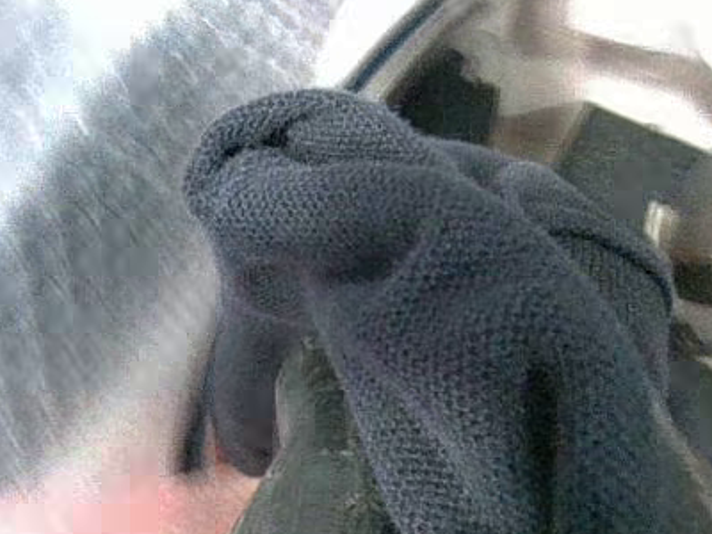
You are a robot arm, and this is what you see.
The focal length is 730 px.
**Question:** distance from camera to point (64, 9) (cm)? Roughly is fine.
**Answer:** Around 14 centimetres.

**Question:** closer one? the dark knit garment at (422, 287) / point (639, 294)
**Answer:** The dark knit garment at (422, 287), it seems.

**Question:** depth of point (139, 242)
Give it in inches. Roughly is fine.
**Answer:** Close to 7 inches.

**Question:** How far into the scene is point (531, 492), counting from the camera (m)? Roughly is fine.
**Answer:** Point (531, 492) sits about 0.06 metres away.

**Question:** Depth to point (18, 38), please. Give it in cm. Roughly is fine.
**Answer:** 14 centimetres.

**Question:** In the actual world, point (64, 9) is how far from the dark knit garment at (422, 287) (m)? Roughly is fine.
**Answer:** I'd say 0.12 metres.

